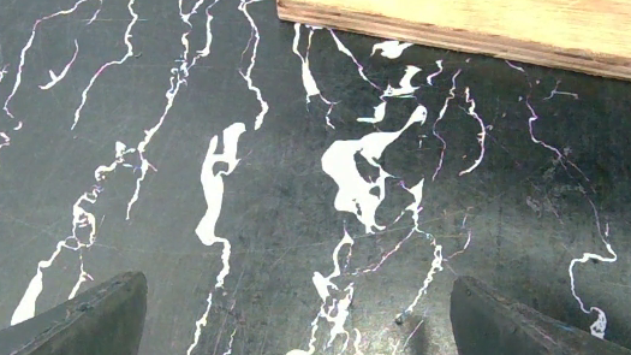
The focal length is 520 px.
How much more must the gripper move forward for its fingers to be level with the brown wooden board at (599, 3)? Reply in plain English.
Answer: Ignoring sideways offset, the brown wooden board at (599, 3) is ahead of the fingertips along the approach axis by 4.8 in.
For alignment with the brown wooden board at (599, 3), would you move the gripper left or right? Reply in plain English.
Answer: Horizontally, the brown wooden board at (599, 3) is offset from the gripper to the right.
